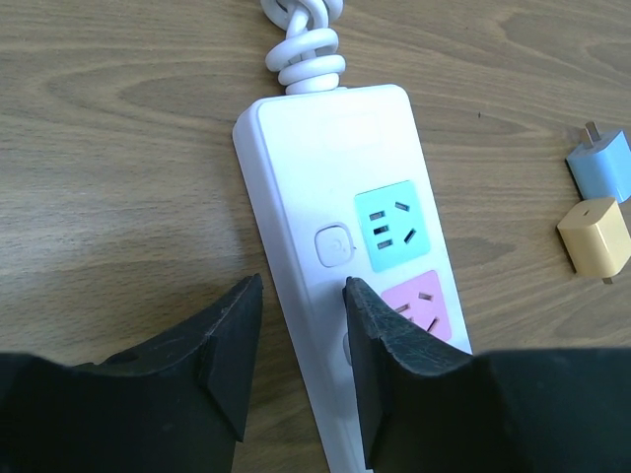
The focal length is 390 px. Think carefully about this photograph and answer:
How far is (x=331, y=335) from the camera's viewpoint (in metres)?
0.149

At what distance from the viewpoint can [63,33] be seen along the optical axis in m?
0.138

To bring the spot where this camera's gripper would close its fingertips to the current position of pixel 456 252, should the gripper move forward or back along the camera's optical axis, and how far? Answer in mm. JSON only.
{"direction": "forward", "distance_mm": 76}

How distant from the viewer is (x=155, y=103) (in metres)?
0.152

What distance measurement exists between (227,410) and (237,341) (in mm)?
18

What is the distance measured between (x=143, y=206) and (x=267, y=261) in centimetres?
5.5

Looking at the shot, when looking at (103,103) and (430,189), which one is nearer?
(103,103)

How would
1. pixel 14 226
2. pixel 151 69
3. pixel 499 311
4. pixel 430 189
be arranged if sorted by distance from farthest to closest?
pixel 499 311, pixel 430 189, pixel 151 69, pixel 14 226

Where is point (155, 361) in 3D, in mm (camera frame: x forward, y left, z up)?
(71, 30, -22)

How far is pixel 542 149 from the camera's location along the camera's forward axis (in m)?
0.273

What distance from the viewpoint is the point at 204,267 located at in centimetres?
15.7

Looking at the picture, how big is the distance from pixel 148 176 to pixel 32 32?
2.41 inches

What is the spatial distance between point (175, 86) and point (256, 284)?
0.088 metres

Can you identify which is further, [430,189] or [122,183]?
[430,189]

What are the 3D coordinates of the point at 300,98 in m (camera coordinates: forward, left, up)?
(0.149, 0.007, 0.056)

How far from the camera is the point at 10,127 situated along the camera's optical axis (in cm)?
12.9

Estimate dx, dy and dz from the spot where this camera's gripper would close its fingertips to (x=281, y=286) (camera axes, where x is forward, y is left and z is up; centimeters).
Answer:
(0.7, 0.9, -0.2)

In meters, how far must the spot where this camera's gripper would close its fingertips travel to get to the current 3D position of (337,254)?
0.018

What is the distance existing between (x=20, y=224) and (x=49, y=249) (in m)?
0.012

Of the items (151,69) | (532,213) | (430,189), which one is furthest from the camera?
(532,213)

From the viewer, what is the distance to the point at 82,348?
135 mm

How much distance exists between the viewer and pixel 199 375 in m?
0.075

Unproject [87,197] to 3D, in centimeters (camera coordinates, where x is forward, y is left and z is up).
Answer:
(13.9, 8.4, 1.6)

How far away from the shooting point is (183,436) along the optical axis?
0.219ft

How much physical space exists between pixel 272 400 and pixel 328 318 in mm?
49

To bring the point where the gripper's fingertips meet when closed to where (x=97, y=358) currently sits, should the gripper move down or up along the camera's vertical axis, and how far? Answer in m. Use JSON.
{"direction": "down", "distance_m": 0.025}
